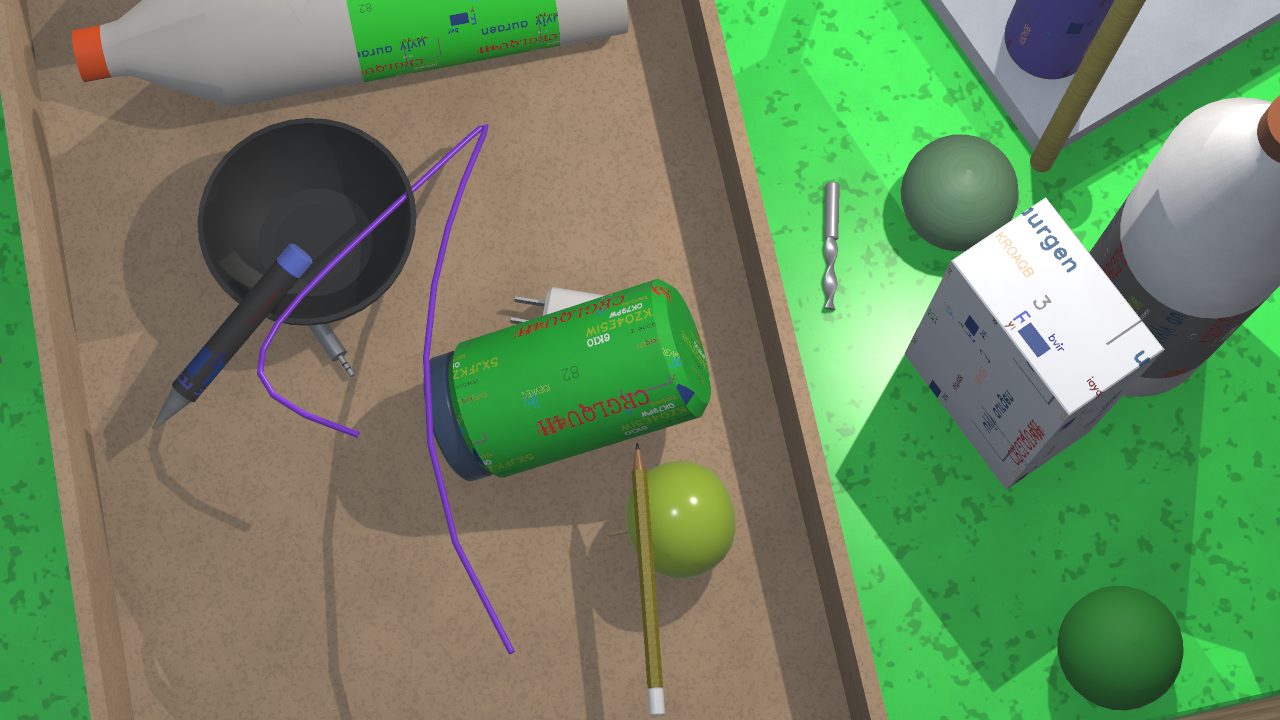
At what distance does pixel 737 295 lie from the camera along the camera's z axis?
1.266m

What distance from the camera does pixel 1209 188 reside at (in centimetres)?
101.7

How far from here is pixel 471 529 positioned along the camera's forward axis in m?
1.226

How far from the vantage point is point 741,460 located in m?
1.240

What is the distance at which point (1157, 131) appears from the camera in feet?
4.275

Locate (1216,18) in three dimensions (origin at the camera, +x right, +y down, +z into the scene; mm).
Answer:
(343, -203, 1304)

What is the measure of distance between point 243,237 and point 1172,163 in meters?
0.526

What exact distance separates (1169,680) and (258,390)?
1.729 ft

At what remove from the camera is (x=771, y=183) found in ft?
4.228

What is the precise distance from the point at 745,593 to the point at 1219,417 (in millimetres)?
292

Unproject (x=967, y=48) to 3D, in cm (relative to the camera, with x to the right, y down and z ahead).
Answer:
(19.5, -18.6, 130.7)

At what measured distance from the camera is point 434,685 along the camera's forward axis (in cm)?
120.1

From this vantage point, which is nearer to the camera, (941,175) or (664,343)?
(664,343)

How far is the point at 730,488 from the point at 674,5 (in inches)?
11.72

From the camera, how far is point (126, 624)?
120.7cm

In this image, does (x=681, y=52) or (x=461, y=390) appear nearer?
(x=461, y=390)

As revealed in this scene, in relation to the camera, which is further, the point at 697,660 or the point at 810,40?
the point at 810,40
